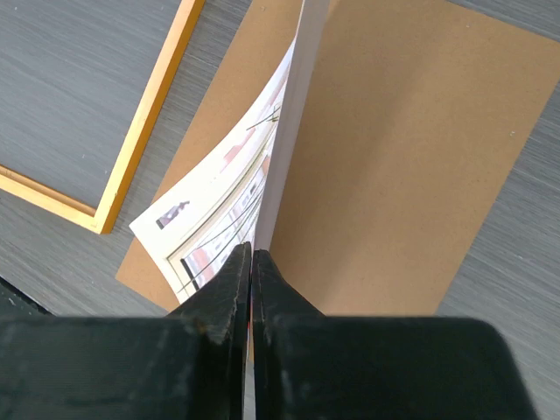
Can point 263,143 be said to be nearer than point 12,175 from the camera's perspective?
Yes

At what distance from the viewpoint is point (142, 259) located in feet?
1.322

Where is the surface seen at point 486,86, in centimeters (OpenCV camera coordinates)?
(19.7, -11.8, 37.0)

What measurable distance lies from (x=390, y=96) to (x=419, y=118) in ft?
0.116

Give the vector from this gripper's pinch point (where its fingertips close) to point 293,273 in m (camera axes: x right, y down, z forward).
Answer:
(0.025, 0.046, 0.233)

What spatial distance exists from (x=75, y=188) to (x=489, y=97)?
0.445m

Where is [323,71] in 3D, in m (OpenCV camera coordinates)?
(0.044, -0.142, 0.389)

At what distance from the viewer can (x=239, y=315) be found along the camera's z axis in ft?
0.270

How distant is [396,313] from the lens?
1.211 ft

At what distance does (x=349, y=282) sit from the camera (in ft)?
1.230

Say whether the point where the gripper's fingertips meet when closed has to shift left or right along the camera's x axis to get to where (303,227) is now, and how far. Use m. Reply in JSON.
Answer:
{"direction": "right", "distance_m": 0.034}

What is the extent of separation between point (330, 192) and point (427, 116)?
11.8 cm

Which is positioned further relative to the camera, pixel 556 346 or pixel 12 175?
pixel 12 175

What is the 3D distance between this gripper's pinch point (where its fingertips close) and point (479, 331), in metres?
0.118

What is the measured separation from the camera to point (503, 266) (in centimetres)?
36.3

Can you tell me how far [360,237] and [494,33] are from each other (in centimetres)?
23.3

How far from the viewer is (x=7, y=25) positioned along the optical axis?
443 millimetres

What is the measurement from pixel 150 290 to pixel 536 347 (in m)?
0.379

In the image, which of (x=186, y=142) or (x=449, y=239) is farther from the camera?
(x=186, y=142)

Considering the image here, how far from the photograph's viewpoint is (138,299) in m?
0.405

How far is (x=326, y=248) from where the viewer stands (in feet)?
1.245

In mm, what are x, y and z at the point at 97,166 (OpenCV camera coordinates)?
(-208, -49, 419)

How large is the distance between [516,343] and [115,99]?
18.92 inches

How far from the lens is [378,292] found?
37.2 cm

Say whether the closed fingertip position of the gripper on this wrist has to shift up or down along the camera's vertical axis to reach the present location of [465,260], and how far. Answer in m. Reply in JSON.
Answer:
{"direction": "down", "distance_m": 0.030}
